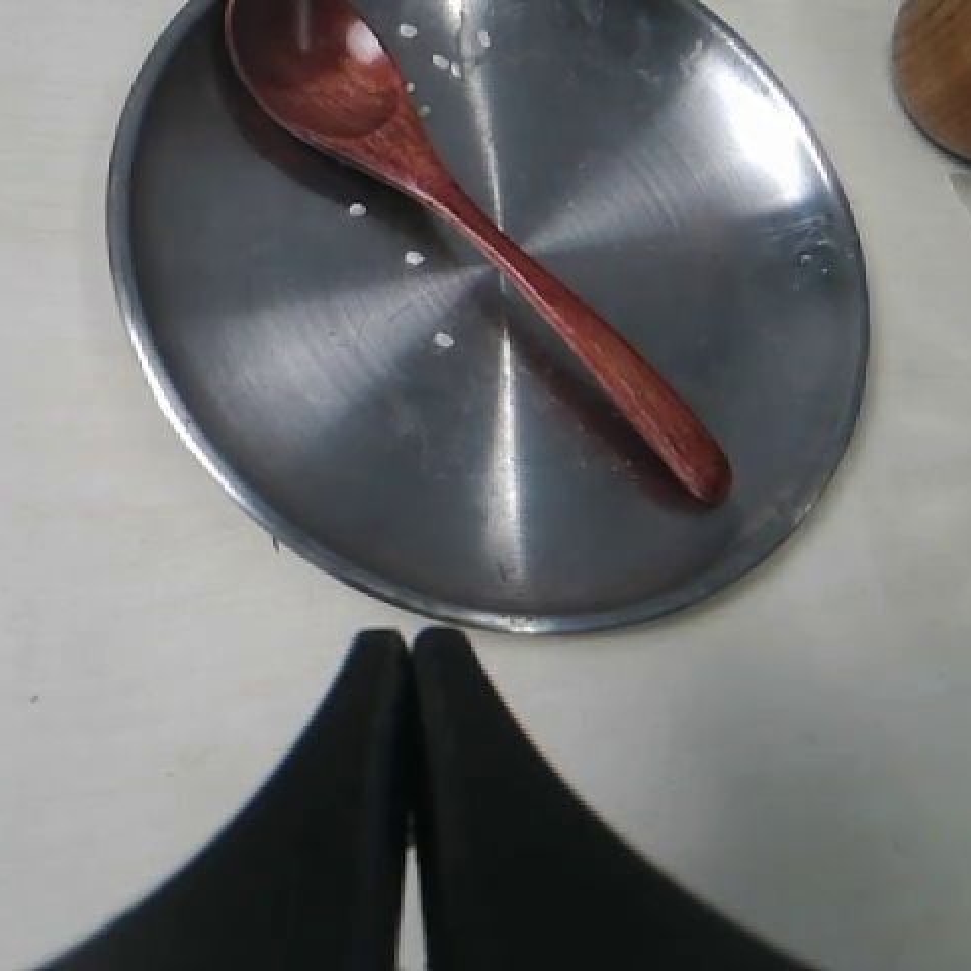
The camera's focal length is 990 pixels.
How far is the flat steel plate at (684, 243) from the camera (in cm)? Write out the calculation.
Physical size: about 19.8 cm
Edges: (124, 316), (868, 316)
Size in the image = 868 - 124 = 744 px
Depth = focal length * physical size / size in the image = 990 * 19.8 / 744 = 26.3 cm
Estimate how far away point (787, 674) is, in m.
0.25
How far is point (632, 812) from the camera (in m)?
0.23
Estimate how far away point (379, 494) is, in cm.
23.6
